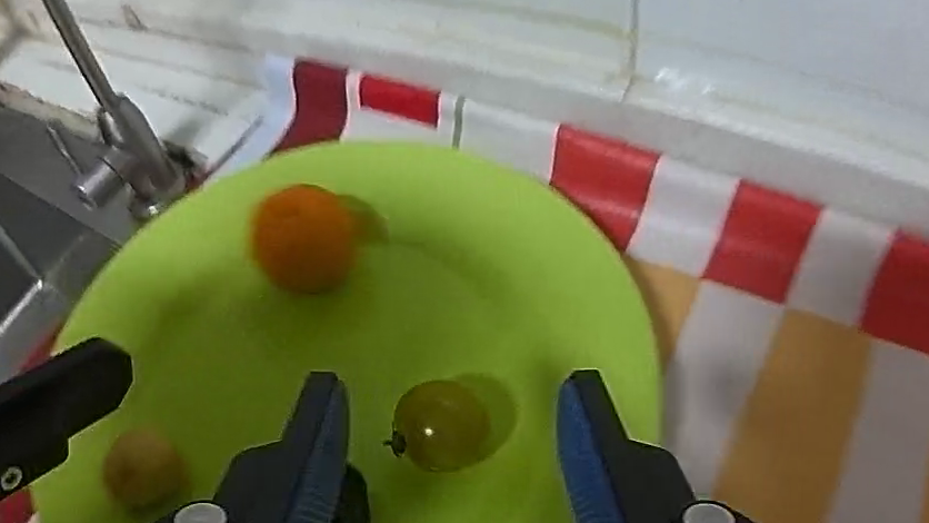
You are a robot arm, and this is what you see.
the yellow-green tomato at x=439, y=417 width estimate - 2.8 cm.
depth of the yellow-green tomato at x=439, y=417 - 18.8 cm.
